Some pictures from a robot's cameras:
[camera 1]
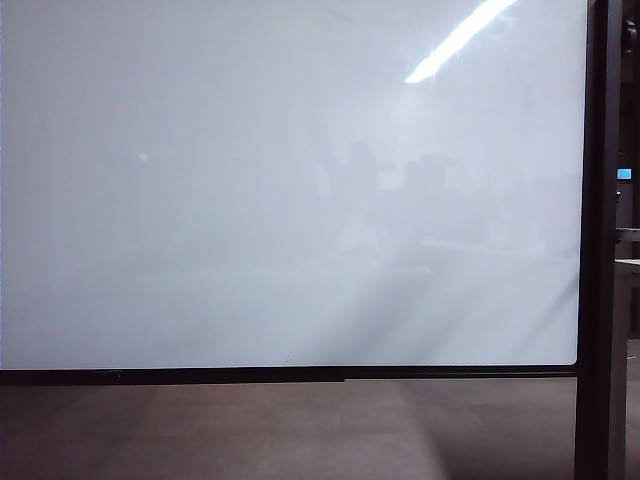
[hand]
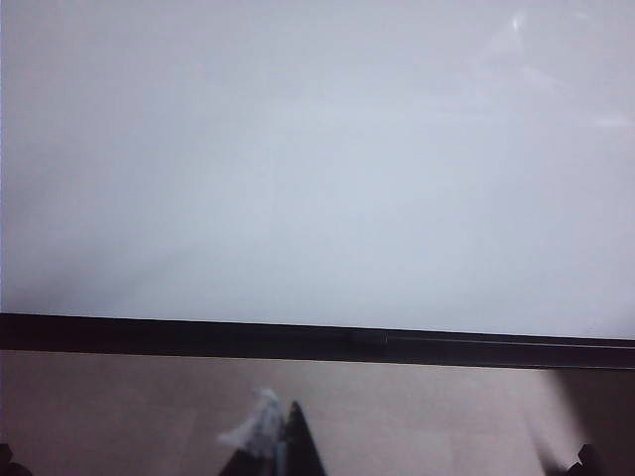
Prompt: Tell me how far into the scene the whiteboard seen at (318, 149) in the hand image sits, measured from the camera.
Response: 13.0 inches.

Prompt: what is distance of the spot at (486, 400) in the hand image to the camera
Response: 48.7 inches.

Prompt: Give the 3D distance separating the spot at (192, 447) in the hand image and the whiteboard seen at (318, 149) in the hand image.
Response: 38.9 inches.

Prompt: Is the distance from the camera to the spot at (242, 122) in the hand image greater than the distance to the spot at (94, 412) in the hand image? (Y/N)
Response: N.

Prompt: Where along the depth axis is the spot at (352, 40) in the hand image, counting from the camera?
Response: 11.6 inches.

